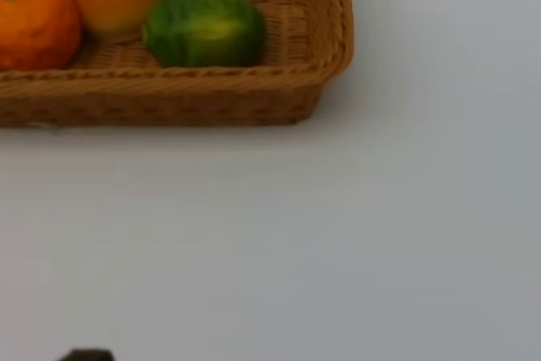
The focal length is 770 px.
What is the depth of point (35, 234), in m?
0.47
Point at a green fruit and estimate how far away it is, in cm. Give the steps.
Position in the image: (199, 26)
Edges: (143, 26), (264, 26)
Span in the image = 264 - 143 = 121 px
Physical span: about 8.3 cm
Depth = focal length * physical span / span in the image = 770 * 8.3 / 121 = 52.8 cm
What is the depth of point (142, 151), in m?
0.53
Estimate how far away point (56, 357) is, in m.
0.41
